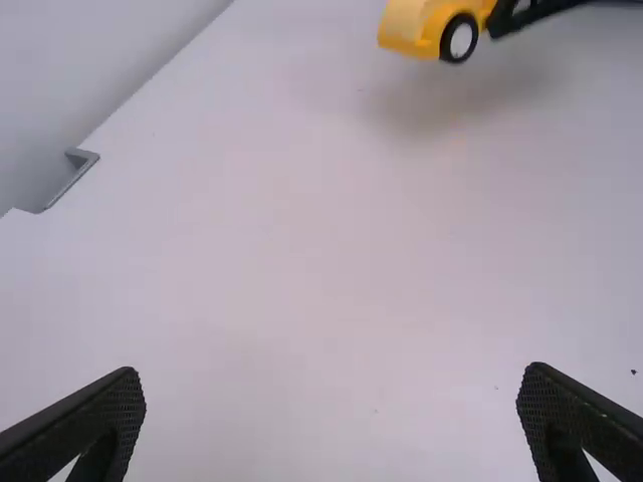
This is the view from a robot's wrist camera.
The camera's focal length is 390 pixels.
Q: Measure how far the taxi near x=427, y=24 sits above or below the gripper's centerline in the wrist view. (in mm) No need to be exact. Tell me briefly.
A: 87 millimeters up in the wrist view.
Q: Where does the taxi near x=427, y=24 sit laterally compared with the fingertips? (in mm) No need to be exact. Tell me briefly.
A: About 54 millimeters to the right.
Q: Compute the depth of the taxi near x=427, y=24 in camera coordinates. (in mm) No need to be exact. Tell me briefly.
A: 216 millimeters.
